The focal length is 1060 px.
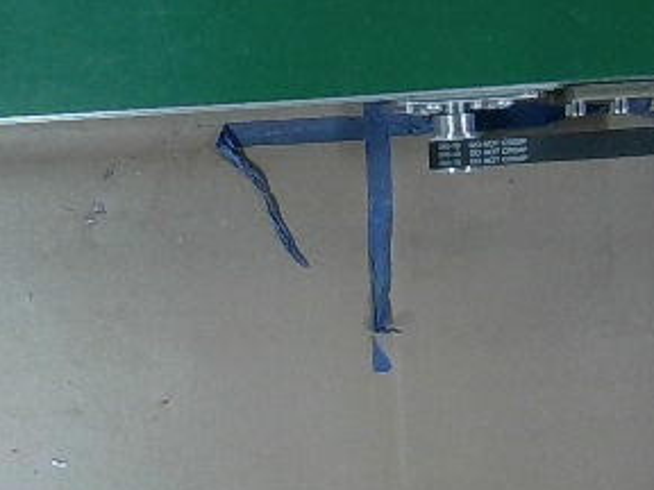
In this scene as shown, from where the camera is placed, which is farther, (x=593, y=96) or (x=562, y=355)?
(x=562, y=355)

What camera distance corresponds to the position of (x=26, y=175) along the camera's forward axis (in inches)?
17.01

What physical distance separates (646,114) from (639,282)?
3.77 inches

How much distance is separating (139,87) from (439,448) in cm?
19.9

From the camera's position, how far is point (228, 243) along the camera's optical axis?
1.436 ft

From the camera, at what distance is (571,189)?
1.451ft

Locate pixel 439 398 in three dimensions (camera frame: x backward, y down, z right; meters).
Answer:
(-0.446, 0.065, 0.047)

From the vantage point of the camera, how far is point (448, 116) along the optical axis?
1.263 feet

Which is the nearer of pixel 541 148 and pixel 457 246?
pixel 541 148

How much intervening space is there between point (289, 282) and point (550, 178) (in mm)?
115

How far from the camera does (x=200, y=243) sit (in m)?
0.44

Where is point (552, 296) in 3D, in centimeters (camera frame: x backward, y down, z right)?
(-44.5, 2.1, 9.3)

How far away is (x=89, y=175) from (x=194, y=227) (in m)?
0.05

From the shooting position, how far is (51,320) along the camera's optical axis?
17.20 inches

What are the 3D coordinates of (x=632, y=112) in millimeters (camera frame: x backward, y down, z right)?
(-373, -45, 104)

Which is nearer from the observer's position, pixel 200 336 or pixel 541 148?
pixel 541 148

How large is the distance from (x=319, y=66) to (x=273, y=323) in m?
0.12

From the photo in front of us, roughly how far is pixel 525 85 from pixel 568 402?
0.15 metres

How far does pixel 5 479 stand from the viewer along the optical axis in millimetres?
440

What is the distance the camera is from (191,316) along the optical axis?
0.44 metres

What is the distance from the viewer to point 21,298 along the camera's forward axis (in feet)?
1.43
